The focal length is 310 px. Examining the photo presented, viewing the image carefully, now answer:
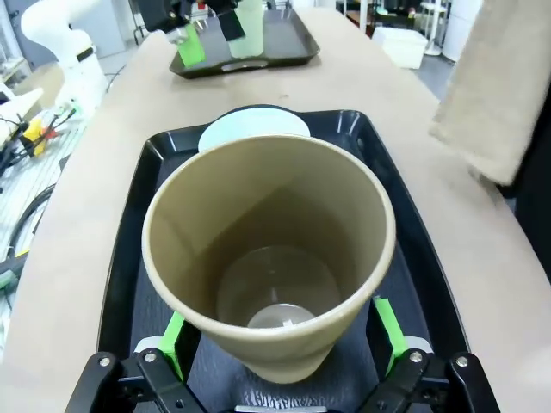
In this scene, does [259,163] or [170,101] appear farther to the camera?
[170,101]

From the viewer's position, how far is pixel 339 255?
0.144 metres

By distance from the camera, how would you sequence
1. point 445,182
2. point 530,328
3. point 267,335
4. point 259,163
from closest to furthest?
point 267,335 → point 259,163 → point 530,328 → point 445,182

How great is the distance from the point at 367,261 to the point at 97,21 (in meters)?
4.322

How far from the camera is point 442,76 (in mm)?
2288

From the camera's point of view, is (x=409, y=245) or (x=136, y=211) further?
(x=136, y=211)

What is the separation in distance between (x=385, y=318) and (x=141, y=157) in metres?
0.331

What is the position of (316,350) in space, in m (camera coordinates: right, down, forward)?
(0.012, 0.045, 0.096)

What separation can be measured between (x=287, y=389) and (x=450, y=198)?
10.31 inches

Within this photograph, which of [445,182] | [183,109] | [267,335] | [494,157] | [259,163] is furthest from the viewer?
[183,109]

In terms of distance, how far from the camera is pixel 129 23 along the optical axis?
324.1 centimetres

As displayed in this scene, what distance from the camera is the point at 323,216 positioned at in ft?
0.455

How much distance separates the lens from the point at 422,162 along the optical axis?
1.162 ft

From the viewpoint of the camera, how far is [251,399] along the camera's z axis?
202 millimetres

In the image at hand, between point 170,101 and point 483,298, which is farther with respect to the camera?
point 170,101

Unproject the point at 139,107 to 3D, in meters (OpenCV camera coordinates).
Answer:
(-0.247, -0.189, 0.489)

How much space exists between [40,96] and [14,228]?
67.5 centimetres

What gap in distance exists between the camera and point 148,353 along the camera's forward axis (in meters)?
0.091

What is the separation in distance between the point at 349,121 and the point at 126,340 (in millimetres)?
352

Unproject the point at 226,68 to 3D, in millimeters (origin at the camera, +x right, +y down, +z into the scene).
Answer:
(-96, -266, 520)

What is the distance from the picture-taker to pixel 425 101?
44.6cm

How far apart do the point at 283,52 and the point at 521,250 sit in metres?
0.550

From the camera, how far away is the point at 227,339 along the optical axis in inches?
3.04
